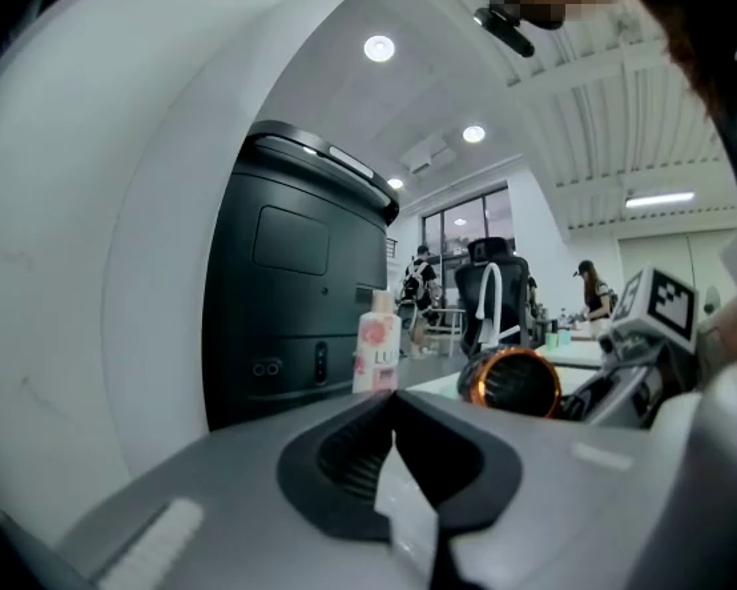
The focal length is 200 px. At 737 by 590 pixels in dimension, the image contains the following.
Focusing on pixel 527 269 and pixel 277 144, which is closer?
pixel 277 144

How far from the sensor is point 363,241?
0.530m

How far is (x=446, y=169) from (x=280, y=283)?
6.588m

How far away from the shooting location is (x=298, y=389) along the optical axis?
0.390m

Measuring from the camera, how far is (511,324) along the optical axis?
1046 mm

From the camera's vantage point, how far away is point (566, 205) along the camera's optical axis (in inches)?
91.87

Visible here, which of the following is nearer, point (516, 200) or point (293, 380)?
point (293, 380)

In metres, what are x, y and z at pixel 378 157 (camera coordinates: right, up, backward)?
(0.225, 3.902, -5.006)

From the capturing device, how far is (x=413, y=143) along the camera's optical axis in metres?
4.384

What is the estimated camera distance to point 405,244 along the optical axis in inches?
274.25

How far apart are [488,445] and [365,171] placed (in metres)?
0.540

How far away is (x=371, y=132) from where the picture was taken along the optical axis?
13.757 feet

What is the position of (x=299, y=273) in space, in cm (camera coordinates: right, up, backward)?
(-14.1, 4.3, -40.3)

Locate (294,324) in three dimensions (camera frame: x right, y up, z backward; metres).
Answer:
(-0.149, -0.059, -0.393)

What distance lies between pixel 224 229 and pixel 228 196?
6.9cm

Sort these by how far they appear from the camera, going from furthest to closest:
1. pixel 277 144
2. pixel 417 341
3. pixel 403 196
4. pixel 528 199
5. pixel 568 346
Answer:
pixel 403 196, pixel 528 199, pixel 417 341, pixel 568 346, pixel 277 144

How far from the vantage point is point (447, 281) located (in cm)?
607.4

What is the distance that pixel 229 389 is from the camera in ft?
1.019

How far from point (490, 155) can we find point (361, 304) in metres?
6.304

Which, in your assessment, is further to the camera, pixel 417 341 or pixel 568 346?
pixel 417 341

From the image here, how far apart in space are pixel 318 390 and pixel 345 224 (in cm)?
39.9

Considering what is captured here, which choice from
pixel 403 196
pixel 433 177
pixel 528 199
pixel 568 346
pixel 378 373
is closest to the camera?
pixel 378 373

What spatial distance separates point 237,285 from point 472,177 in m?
6.460
